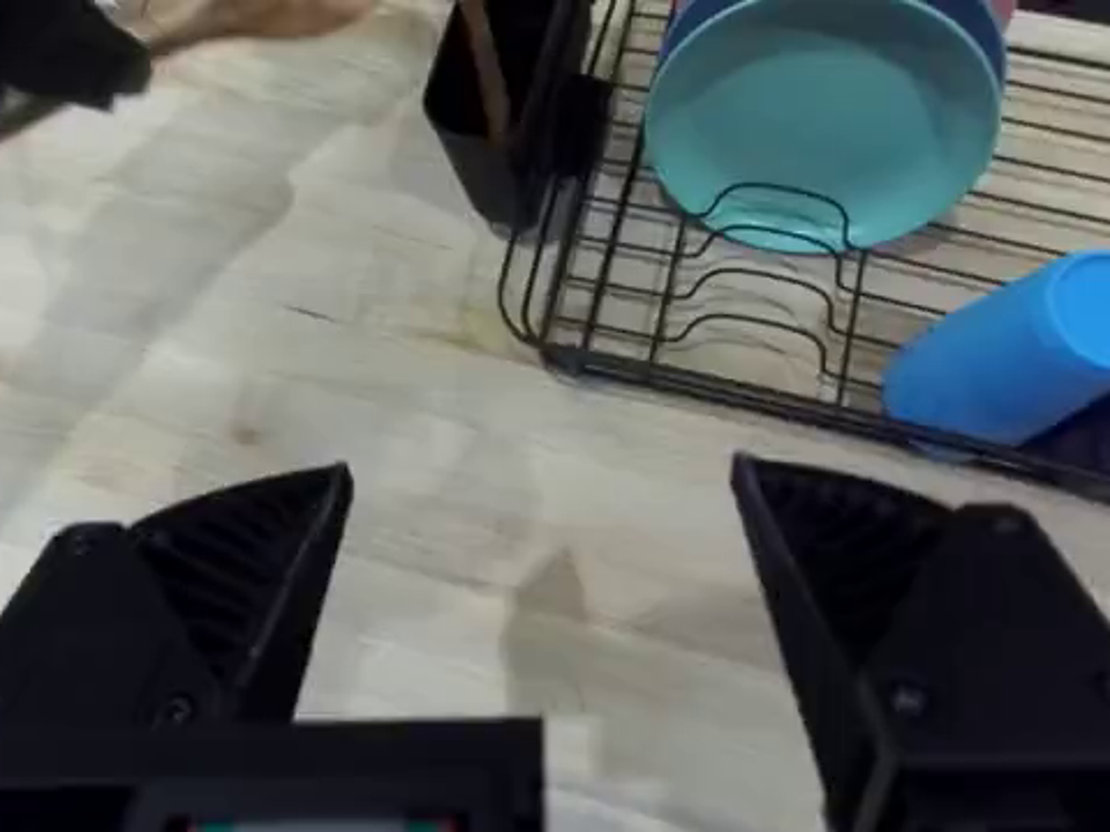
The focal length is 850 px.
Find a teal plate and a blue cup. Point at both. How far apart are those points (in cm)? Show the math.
Teal plate: at (822, 112), depth ≈ 45.3 cm
Blue cup: at (1062, 336), depth ≈ 33.7 cm
Offset across the image ≈ 14.1 cm
Depth offset = 45.3 - 33.7 = 11.6 cm
Distance = √(offset across the image² + depth offset²) = √(14.1² + 11.6²) = 18.3 cm
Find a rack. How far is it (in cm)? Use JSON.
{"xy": [655, 308], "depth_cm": 52.1}
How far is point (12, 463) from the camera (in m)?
0.52
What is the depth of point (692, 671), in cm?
46.8
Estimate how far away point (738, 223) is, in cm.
51.7
